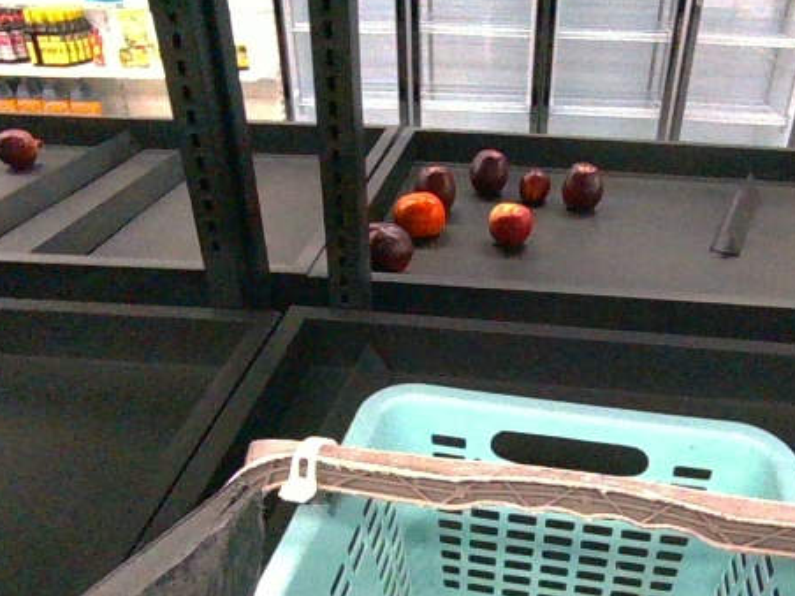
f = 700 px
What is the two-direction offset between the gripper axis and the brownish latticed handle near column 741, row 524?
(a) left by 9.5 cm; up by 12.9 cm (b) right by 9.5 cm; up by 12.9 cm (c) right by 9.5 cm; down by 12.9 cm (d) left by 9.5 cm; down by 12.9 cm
(c) right by 9.5 cm; down by 12.9 cm
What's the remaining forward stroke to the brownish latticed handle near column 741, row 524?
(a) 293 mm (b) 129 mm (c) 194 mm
(b) 129 mm
